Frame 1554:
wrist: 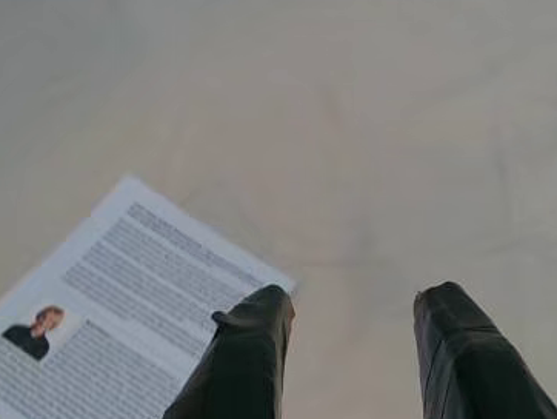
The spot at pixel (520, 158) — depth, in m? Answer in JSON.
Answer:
{"result_m": 0.48}
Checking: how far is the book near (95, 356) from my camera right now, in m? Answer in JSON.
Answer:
{"result_m": 0.36}
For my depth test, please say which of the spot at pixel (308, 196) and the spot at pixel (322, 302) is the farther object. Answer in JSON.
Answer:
{"result": "spot at pixel (308, 196)"}
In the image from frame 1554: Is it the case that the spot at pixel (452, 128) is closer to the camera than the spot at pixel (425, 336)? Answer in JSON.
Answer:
{"result": false}
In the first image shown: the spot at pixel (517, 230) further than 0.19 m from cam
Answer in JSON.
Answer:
{"result": true}
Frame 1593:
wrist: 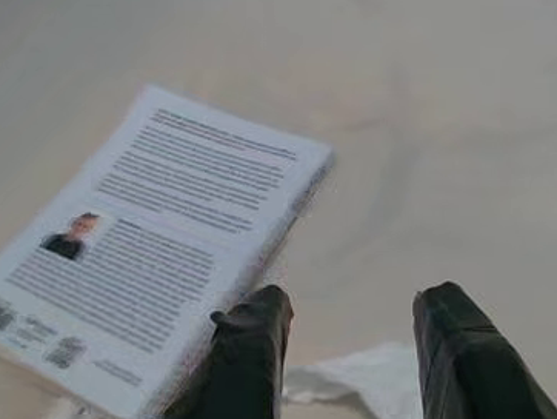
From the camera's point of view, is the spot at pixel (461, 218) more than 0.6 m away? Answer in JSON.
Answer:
{"result": false}
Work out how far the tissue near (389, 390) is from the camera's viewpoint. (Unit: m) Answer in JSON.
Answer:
{"result_m": 0.26}
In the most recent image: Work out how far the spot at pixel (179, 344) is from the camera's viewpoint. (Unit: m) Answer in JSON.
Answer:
{"result_m": 0.30}
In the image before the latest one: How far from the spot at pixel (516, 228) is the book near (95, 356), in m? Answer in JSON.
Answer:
{"result_m": 0.29}
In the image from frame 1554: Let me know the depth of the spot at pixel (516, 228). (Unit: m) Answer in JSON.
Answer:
{"result_m": 0.43}
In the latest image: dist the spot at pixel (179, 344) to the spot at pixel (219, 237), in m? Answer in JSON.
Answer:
{"result_m": 0.07}
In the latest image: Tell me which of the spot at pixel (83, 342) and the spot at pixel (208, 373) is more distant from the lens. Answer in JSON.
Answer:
{"result": "spot at pixel (83, 342)"}
